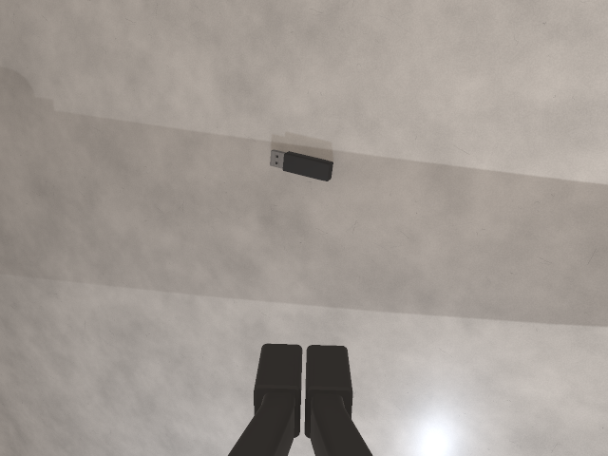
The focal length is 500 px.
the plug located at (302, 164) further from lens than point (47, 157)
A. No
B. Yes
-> A. No
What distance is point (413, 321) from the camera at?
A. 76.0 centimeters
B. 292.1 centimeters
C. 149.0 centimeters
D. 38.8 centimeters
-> D. 38.8 centimeters
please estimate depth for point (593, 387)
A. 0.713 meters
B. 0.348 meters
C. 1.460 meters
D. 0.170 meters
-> B. 0.348 meters
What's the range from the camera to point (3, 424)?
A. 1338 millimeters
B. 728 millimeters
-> B. 728 millimeters
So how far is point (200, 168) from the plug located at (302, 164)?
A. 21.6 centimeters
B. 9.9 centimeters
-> B. 9.9 centimeters
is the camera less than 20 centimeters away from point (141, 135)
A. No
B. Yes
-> A. No
